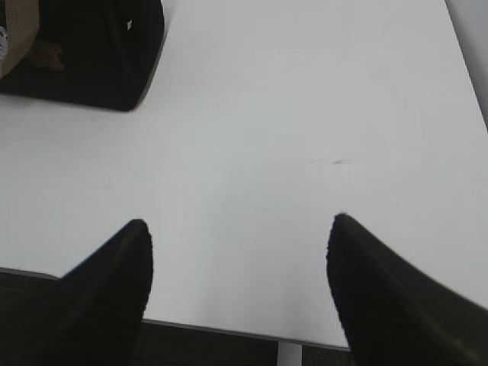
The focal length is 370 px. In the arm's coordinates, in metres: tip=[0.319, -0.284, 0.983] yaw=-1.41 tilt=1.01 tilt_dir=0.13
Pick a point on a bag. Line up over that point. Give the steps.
Bag: pixel (91, 54)
Going straight down, the gripper lands at: (222, 354)
Error right in the picture: about -0.133 m
Error up in the picture: about 0.253 m
Picture right, in the arm's axes = (cos(yaw), sin(yaw)) = (cos(-1.41), sin(-1.41)) = (0.160, -0.987)
Picture up, in the arm's axes = (-sin(yaw), cos(yaw)) = (0.987, 0.160)
Move = error right * picture right + error up * picture up = -0.133 * (0.160, -0.987) + 0.253 * (0.987, 0.160) = (0.228, 0.172) m
Target = tip + move = (0.319, -0.284) + (0.228, 0.172) = (0.547, -0.112) m
Distance to move = sqrt(0.228^2 + 0.172^2) = 0.286 m
Lined up to begin with (within 0.02 m)? 0.286 >= 0.02, so no
